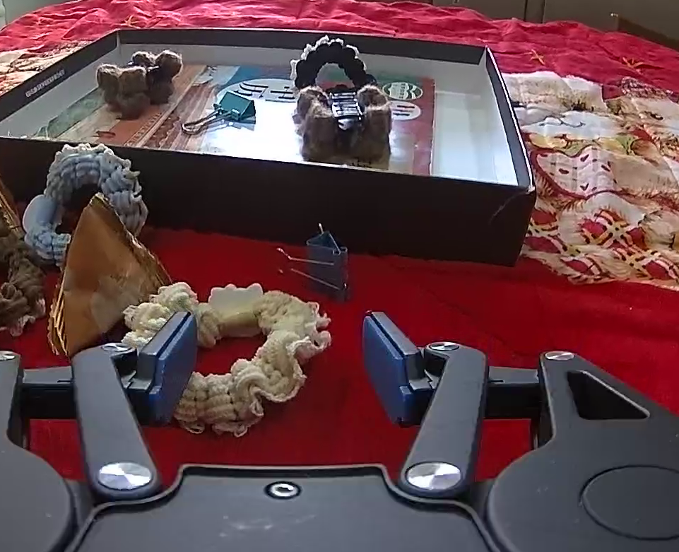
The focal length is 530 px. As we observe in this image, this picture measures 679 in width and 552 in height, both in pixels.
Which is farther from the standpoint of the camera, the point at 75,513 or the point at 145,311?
the point at 145,311

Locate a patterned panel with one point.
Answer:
(659,189)

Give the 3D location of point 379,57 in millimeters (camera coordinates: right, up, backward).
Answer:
(34, 167, -381)

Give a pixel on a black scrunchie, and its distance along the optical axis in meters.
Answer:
(325,56), 0.337 meters

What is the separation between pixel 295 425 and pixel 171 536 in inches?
4.66

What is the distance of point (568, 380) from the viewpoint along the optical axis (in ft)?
0.28

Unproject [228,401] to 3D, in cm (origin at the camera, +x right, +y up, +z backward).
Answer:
(-3.4, -4.0, -15.9)

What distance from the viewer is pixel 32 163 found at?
0.24 meters

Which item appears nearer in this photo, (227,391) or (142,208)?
(227,391)

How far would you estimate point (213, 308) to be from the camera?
18.9cm

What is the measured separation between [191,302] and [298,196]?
2.81 inches

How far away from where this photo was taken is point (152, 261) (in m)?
0.19

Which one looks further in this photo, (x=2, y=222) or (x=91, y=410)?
(x=2, y=222)

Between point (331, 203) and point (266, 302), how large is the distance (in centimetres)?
5.5

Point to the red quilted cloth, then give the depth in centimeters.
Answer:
[669, 353], 18.6 centimeters

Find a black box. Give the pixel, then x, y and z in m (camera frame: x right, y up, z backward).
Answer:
(256, 208), at (-0.036, 0.029, -0.229)

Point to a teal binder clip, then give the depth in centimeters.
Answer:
(234,109), 32.6 centimeters

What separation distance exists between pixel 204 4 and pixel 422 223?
1.793 ft

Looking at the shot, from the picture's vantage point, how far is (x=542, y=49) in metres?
0.49

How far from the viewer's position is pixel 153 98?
0.34 meters

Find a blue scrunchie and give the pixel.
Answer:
(87,195)

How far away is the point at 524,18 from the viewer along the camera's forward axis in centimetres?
126.1

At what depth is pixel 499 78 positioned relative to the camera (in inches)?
12.38
